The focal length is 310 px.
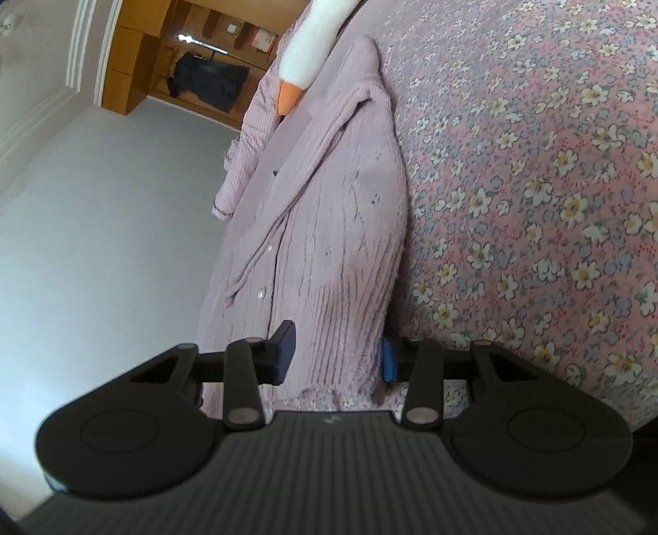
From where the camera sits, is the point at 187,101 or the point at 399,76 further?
the point at 187,101

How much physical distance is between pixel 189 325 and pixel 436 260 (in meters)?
2.395

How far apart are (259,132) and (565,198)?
1.203 metres

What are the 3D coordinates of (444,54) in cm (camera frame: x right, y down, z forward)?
(8.4, -15.3, 18.7)

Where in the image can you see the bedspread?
(534, 185)

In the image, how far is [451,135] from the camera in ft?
0.509

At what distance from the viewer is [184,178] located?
9.281 feet

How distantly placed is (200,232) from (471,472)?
9.516 ft

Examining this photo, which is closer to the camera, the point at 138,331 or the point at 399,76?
the point at 399,76

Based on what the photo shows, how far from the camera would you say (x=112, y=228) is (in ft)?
6.965

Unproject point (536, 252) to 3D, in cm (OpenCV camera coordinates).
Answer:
(7.1, -0.1, 9.2)

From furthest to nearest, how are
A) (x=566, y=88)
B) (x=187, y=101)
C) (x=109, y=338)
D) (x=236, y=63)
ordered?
1. (x=187, y=101)
2. (x=236, y=63)
3. (x=109, y=338)
4. (x=566, y=88)

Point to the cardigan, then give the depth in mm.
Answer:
[341, 246], 214 mm

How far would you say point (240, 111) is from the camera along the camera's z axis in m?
3.420

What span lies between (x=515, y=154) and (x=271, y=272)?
313mm

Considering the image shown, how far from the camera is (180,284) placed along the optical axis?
7.466 feet

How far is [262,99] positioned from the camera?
3.553ft

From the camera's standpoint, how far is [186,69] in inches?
106.81

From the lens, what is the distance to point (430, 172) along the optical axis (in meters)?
0.162
